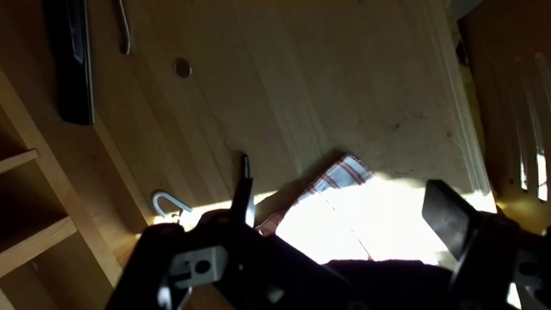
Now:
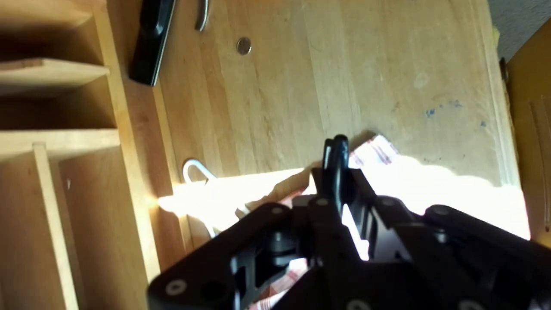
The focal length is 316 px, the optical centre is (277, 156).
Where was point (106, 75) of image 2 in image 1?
[34, 160]
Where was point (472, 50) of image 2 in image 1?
[431, 59]
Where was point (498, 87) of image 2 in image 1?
[461, 94]
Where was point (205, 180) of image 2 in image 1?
[179, 210]
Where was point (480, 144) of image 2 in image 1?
[448, 153]
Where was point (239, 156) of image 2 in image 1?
[207, 184]
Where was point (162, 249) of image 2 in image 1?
hidden
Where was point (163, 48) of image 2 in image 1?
[90, 79]
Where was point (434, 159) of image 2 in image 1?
[405, 172]
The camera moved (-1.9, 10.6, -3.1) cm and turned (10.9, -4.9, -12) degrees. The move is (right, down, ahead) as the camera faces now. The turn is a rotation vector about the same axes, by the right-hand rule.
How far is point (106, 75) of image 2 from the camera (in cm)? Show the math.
Same point in image 1: (34, 160)
Lens distortion: small
Without the rotation = (34, 160) rotated by (-10.9, 4.9, 12) degrees = (71, 173)
Disparity in y = 173 - 75 = 98 px
Pixels from centre = 173 - 156 = 17 px
Depth = (focal length · move down - pixels from centre · move ahead) / disparity = (316 · 10.6 - 17 · (-3.1)) / 98 = (3349.6 - (-52.7)) / 98 = 3402.3 / 98 = 34.7 cm
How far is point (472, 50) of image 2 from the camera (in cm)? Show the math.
Same point in image 1: (431, 59)
Lens distortion: small
Without the rotation = (431, 59) rotated by (-10.9, 4.9, 12) degrees = (472, 155)
Disparity in y = 155 - 50 = 105 px
Pixels from centre = 155 - 156 = -1 px
Depth = (focal length · move down - pixels from centre · move ahead) / disparity = (316 · 10.6 - (-1) · (-3.1)) / 105 = (3349.6 - 3.1) / 105 = 3346.5 / 105 = 31.9 cm
